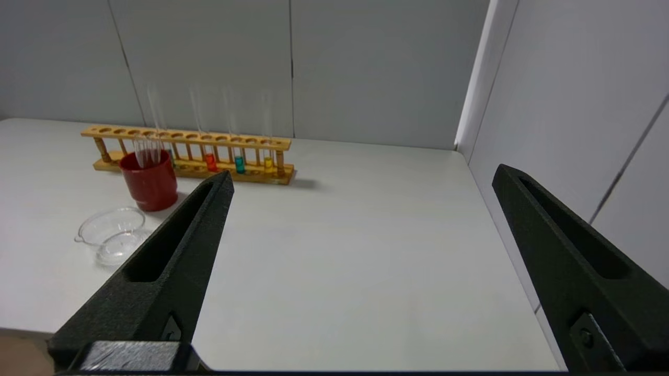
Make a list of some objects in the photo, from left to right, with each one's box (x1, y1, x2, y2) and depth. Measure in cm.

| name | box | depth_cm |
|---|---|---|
| clear glass dish | [74, 207, 151, 266] | 54.9 |
| wooden test tube rack | [81, 125, 294, 185] | 69.4 |
| red cup | [119, 150, 178, 212] | 57.4 |
| glass test tube | [147, 83, 176, 168] | 83.8 |
| glass test tube | [190, 84, 218, 172] | 67.7 |
| glass test tube | [222, 86, 246, 174] | 81.8 |
| glass test tube | [261, 89, 274, 174] | 81.3 |

